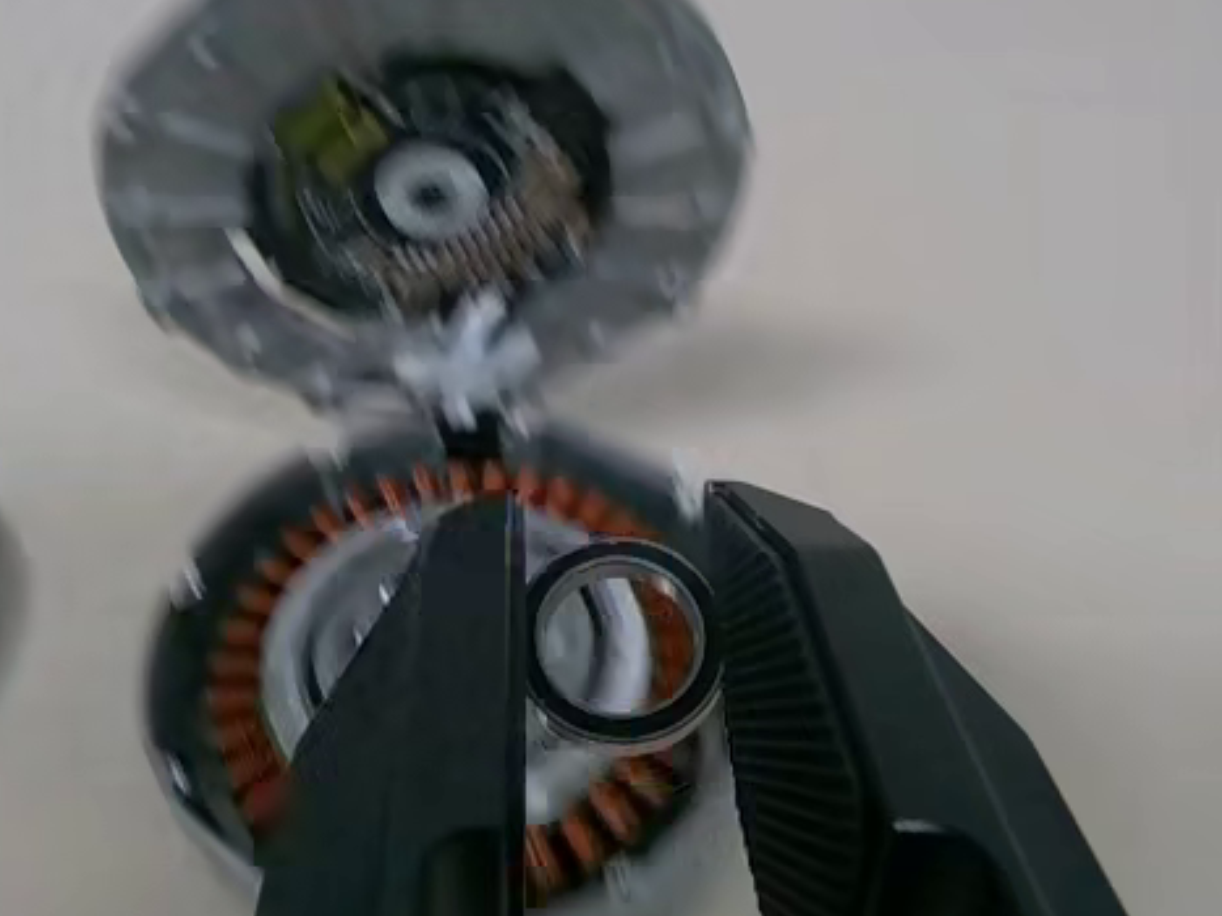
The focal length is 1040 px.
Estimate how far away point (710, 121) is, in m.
0.145
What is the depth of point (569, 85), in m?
0.140
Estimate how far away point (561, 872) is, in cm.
13.7
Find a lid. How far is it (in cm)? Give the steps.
Position in the image: (427, 155)
Opposite edges: (145, 297), (692, 6)
Apparent span = sqrt((692 - 145)^2 + (297 - 6)^2) = 620 px
Actual span ≈ 8.9 cm
Depth = focal length * actual span / apparent span = 1040 * 8.9 / 620 = 14.9 cm
